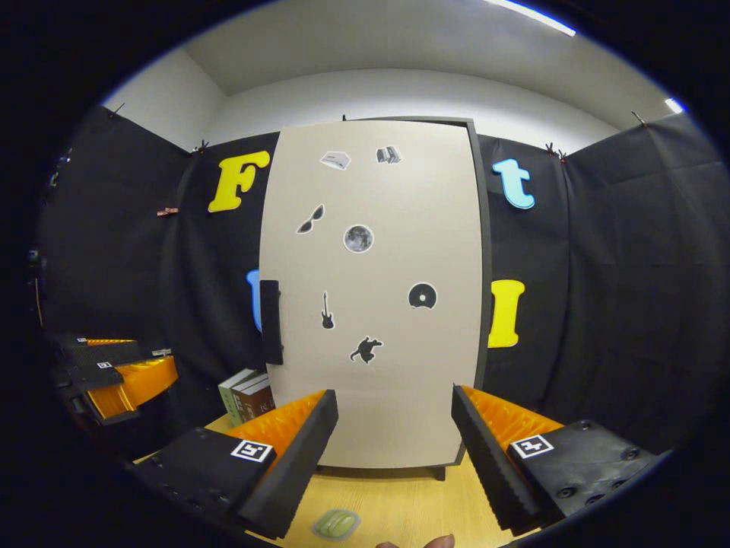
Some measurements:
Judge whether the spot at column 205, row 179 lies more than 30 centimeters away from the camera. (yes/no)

Yes.

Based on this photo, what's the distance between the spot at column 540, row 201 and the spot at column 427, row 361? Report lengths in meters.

0.907 meters.

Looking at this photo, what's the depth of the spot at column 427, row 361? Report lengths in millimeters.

339 millimeters.

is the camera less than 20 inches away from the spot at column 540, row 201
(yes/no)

No.

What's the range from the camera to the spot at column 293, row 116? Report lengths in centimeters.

89.9 centimeters.

